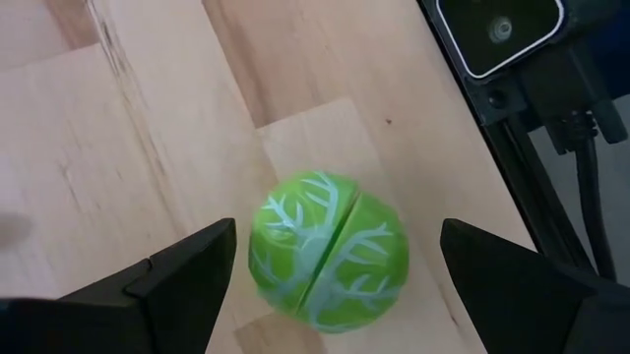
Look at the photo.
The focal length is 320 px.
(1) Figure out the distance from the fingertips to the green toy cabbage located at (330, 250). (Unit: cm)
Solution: 2.0 centimeters.
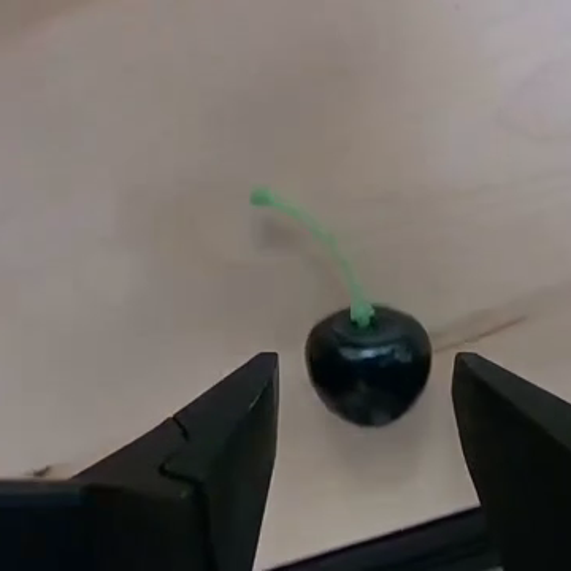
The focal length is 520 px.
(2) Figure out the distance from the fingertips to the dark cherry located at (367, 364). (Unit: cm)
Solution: 0.7 centimeters.
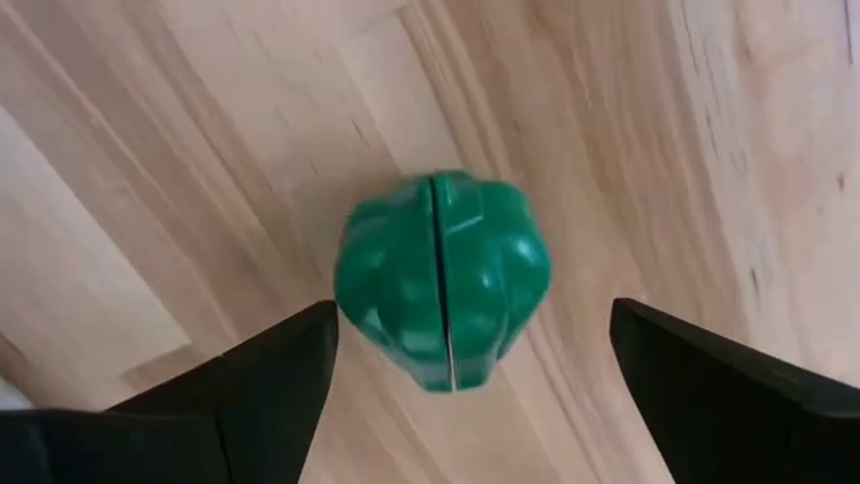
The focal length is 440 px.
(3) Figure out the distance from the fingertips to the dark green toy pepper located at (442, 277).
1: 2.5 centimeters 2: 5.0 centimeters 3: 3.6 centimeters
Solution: 1
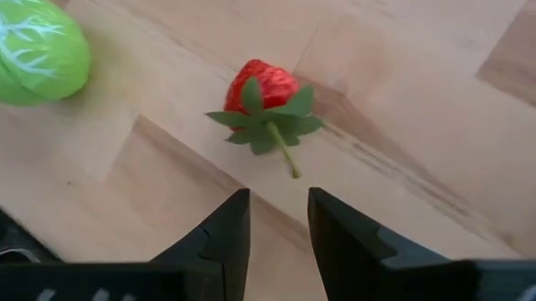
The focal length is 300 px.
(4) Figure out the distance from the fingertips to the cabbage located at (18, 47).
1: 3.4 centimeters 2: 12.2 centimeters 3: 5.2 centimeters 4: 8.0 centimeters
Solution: 2
